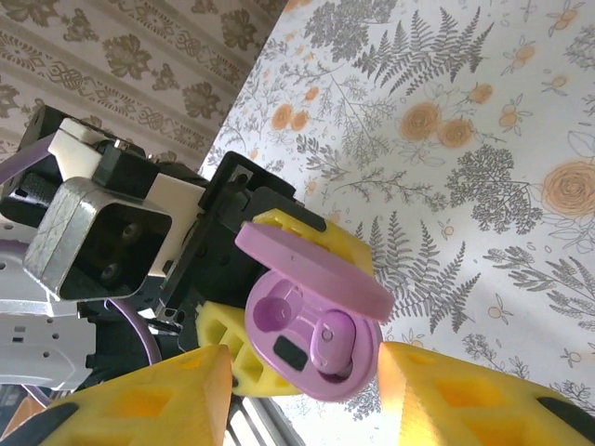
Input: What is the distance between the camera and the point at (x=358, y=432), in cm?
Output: Its depth is about 30.9 centimeters.
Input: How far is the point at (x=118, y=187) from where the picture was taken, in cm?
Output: Approximately 14.0 centimeters.
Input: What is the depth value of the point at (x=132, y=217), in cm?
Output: 13.6 centimeters, roughly.
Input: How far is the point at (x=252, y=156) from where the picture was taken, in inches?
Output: Somewhere near 21.0 inches.
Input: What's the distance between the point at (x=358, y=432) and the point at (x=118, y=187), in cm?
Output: Best guess: 28.4 centimeters.
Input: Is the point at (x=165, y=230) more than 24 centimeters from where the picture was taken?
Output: No.
